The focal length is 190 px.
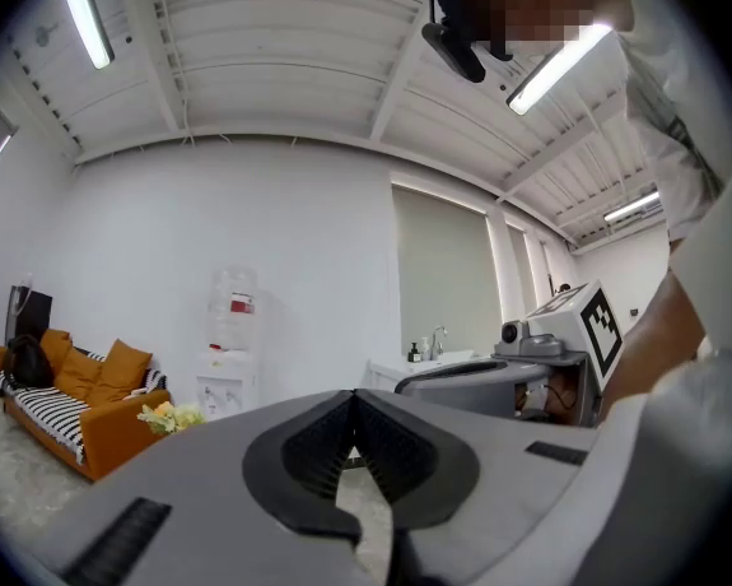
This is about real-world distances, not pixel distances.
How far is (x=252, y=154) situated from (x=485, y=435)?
7.441 feet

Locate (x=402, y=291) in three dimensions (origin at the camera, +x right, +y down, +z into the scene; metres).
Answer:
(0.320, -0.016, 1.653)

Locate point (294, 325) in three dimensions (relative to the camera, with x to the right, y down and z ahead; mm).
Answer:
(-490, 226, 1260)

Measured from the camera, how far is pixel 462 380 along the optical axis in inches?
4.47

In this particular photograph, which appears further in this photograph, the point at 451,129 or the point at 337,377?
the point at 451,129

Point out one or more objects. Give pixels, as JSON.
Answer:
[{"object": "orange sofa", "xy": [92, 399]}, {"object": "water dispenser", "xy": [236, 336]}]

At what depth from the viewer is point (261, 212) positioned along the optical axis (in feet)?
4.435

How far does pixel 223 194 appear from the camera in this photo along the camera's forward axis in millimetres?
1282

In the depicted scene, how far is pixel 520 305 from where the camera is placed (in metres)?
1.993

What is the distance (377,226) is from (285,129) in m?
1.333

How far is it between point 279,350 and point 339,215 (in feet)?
3.819

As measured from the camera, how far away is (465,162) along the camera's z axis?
79.17 inches

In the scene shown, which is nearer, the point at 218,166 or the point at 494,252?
the point at 218,166

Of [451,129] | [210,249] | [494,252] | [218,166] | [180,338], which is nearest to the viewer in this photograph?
[180,338]

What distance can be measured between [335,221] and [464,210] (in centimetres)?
173.6

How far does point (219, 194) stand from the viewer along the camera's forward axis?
127.2 centimetres

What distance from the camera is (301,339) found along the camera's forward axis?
1253mm

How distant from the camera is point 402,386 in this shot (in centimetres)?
12.5
